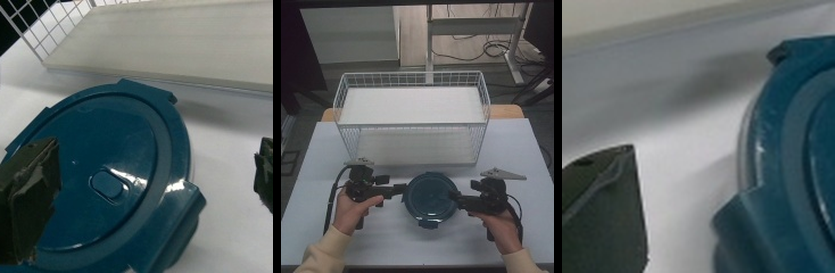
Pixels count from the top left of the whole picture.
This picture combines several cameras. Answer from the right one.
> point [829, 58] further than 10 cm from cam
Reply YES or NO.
YES
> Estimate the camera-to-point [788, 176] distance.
15.9 cm
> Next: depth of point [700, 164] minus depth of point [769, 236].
9.1 cm
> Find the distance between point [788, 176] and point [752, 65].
13.4 cm
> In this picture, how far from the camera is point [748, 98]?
26.9 cm
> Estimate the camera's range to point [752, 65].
28.3 cm
